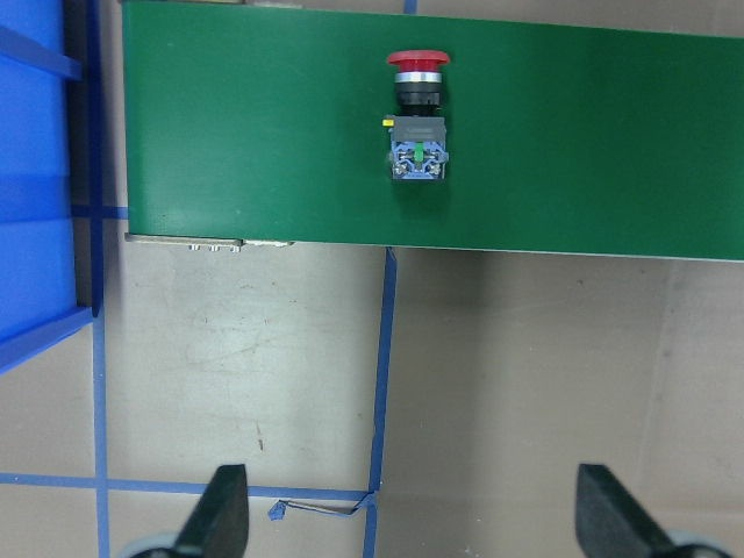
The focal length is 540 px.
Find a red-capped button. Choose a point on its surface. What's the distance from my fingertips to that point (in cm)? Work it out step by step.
Where the fingertips would meet: at (416, 474), depth ≈ 16.0 cm
Red-capped button: at (409, 61), depth ≈ 34.7 cm
Forward = object depth − fingertip depth = 34.7 − 16.0 = 18.7 cm
Right of the fingertips ≈ 1.0 cm
Down from the fingertips ≈ -19.9 cm
Total distance = √(forward² + right² + down²) = √(18.7² + 1.0² + (-19.9)²) = 27.3 cm
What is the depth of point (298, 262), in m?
0.446
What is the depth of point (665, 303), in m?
0.462
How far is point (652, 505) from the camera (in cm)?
49.6
